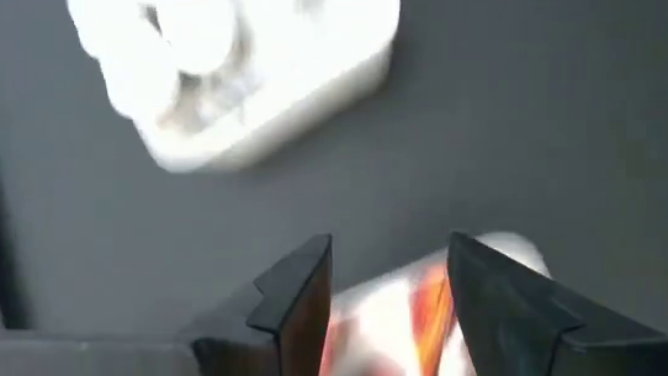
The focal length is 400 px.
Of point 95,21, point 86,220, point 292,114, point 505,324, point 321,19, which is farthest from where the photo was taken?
point 86,220

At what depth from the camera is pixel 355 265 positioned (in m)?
0.328

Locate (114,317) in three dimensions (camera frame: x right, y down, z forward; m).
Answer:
(-0.195, 0.115, 0.361)

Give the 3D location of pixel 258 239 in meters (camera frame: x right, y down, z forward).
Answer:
(-0.064, 0.044, 0.344)

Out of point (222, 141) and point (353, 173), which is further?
point (353, 173)

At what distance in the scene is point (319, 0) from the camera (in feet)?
0.891

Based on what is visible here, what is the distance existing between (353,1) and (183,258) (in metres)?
0.252

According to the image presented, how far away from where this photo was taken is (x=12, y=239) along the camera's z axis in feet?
1.256

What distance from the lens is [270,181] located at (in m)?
0.345

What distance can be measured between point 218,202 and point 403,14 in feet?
0.738

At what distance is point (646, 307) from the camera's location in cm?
28.2

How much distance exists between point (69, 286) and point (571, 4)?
49.3 cm

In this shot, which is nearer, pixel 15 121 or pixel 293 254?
pixel 293 254

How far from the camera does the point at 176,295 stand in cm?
35.3

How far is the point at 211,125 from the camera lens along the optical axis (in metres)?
0.279

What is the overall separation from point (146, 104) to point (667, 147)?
14.73 inches

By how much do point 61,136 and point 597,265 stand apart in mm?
474

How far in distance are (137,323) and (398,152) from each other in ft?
0.893

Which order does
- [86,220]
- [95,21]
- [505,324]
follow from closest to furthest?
[505,324] → [95,21] → [86,220]

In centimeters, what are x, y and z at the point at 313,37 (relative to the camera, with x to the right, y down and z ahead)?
(-1.3, -9.9, 26.2)

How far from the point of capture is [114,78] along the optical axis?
9.79 inches

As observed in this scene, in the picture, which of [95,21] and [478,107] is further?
[478,107]

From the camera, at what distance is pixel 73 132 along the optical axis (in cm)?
37.9
